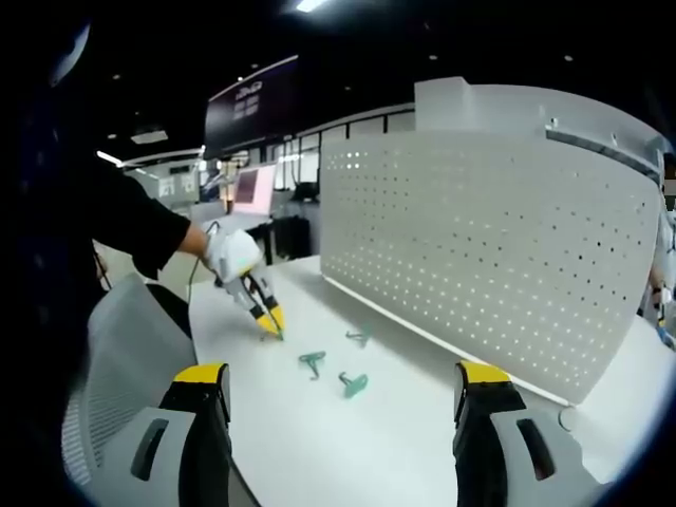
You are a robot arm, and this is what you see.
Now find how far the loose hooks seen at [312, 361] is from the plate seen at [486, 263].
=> 311 mm.
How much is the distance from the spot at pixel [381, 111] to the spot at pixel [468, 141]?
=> 4109 mm.
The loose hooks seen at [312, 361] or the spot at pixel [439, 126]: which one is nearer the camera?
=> The loose hooks seen at [312, 361].
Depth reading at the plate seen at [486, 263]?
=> 285 mm.
